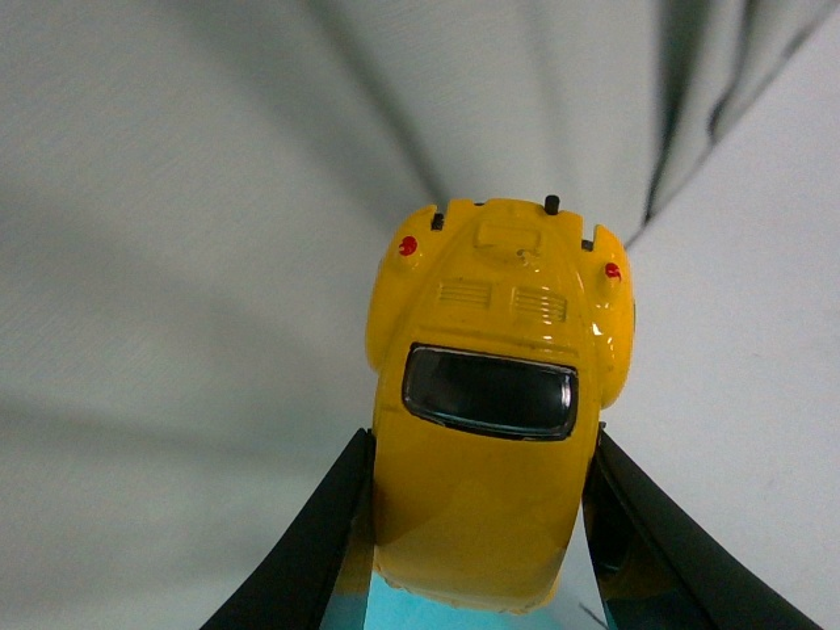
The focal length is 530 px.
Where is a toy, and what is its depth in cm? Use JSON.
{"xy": [503, 314], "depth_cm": 7.9}
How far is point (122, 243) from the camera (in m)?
0.12
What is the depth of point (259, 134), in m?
0.13
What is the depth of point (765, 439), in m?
0.33
